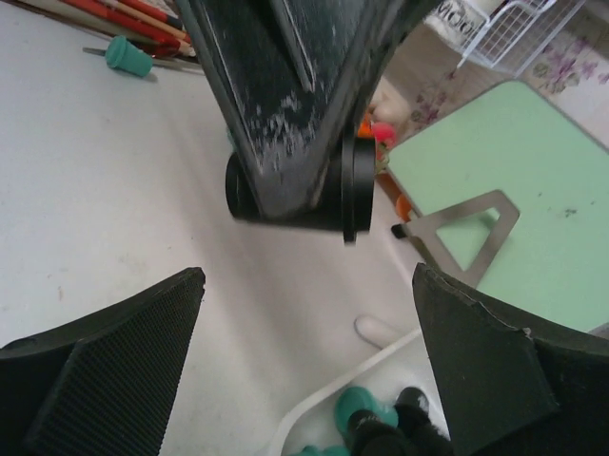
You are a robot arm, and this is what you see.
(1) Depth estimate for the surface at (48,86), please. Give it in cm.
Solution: 34.6 centimetres
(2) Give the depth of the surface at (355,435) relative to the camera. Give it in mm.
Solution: 229 millimetres
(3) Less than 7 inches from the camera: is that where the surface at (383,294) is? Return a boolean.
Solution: False
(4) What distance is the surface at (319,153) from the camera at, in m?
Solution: 0.103 metres
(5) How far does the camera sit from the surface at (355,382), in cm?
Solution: 31.2 centimetres
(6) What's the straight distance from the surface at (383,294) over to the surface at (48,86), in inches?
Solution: 15.8 inches
